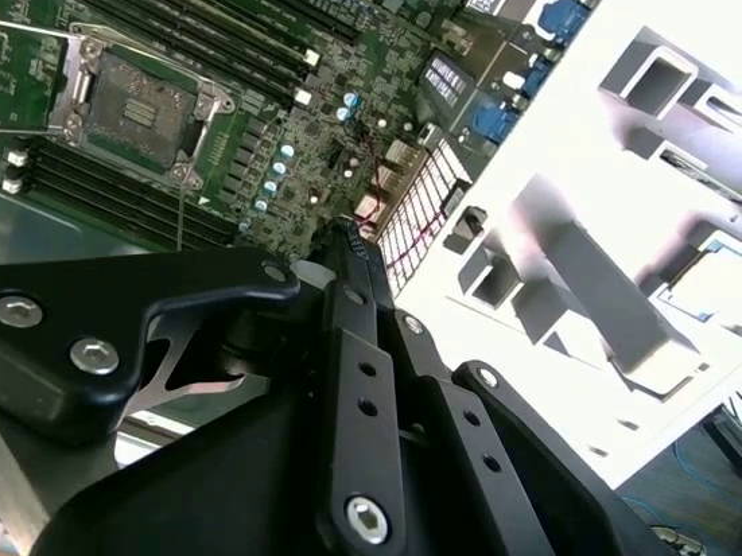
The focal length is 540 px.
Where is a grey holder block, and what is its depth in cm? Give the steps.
Position in the image: (651, 76)
Edge pixels: (632, 106), (670, 48)
Span in the image = sqrt((670 - 632)^2 + (106 - 48)^2) = 69 px
True span: about 3.6 cm
Depth = focal length * true span / span in the image = 540 * 3.6 / 69 = 28.2 cm
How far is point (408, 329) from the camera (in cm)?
12.8
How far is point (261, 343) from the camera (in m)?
0.111
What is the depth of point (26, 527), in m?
0.069
